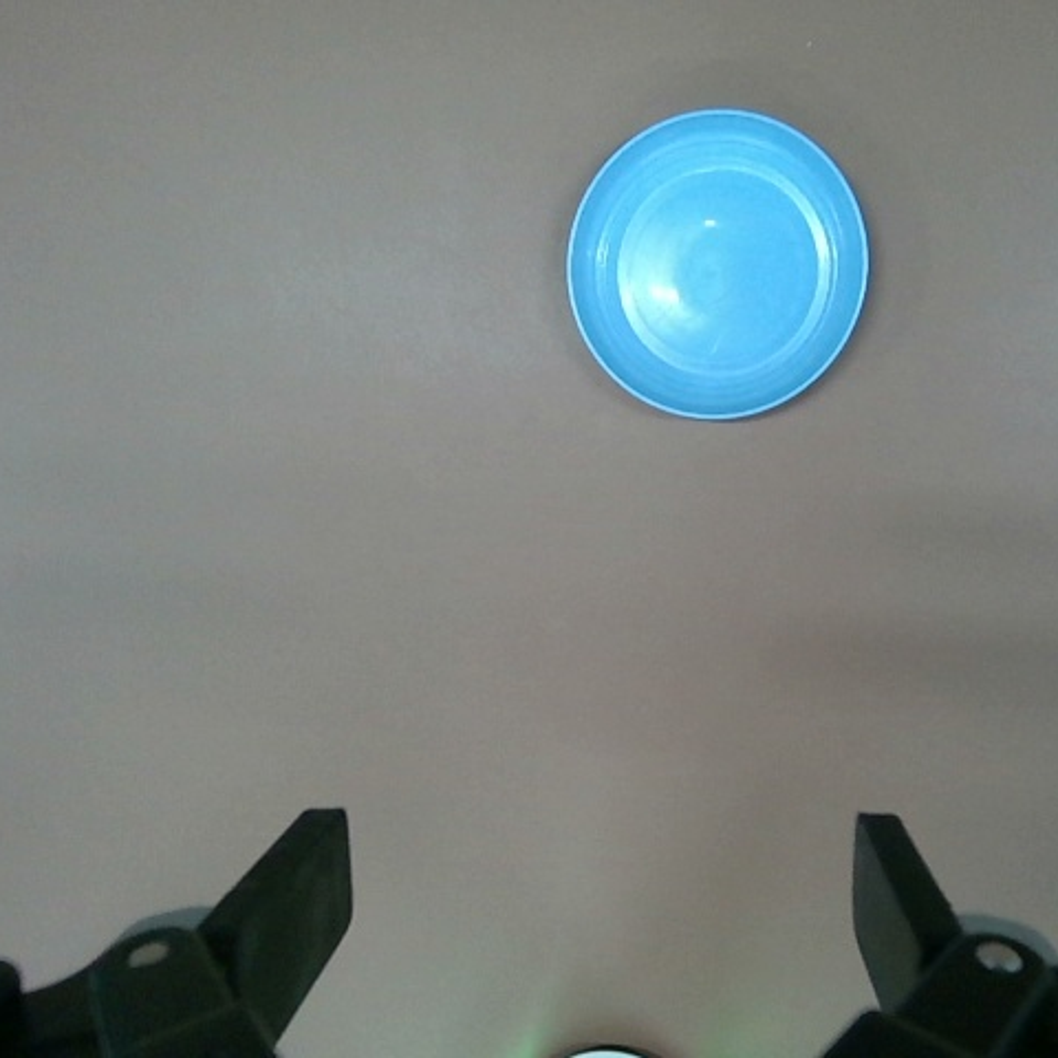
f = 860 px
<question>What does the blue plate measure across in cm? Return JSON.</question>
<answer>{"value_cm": 19.9}</answer>
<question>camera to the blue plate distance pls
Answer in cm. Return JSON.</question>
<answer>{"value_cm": 58.1}</answer>
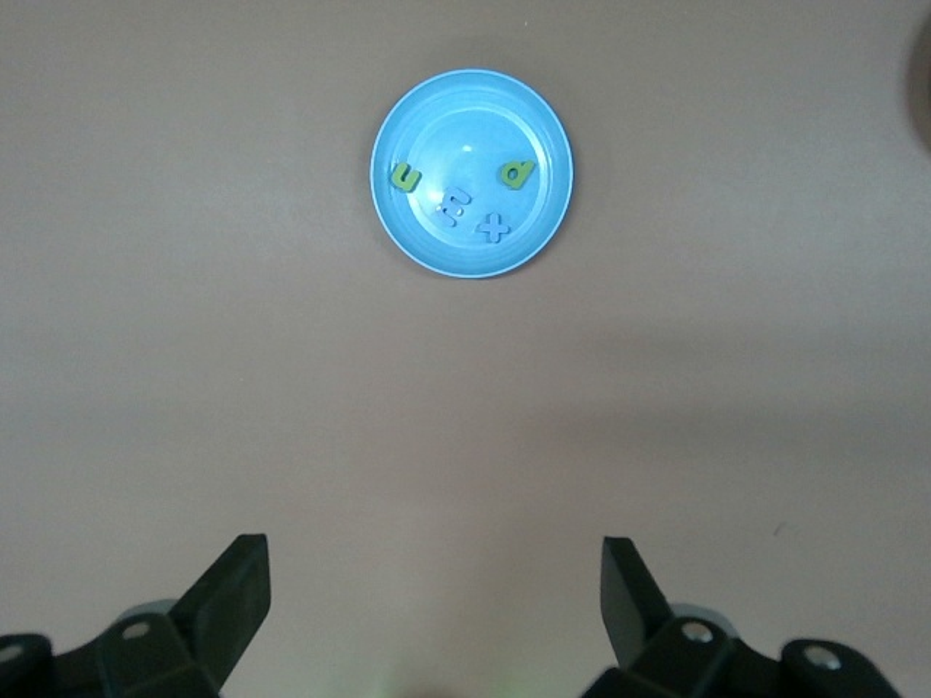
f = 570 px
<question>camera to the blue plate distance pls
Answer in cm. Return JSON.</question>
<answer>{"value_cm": 56.8}</answer>
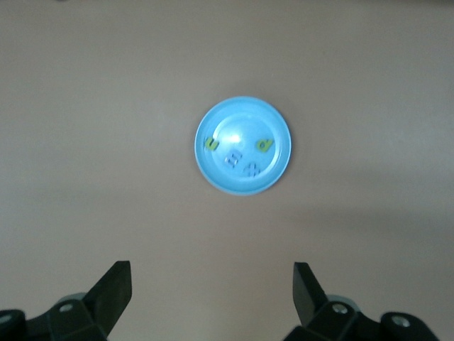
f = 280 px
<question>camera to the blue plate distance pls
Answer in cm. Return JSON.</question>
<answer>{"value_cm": 58.4}</answer>
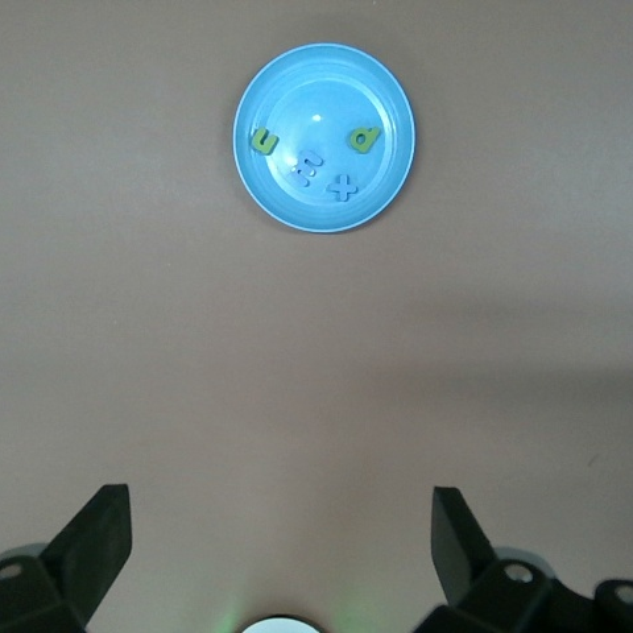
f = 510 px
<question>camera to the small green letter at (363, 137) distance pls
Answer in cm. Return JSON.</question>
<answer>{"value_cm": 57.2}</answer>
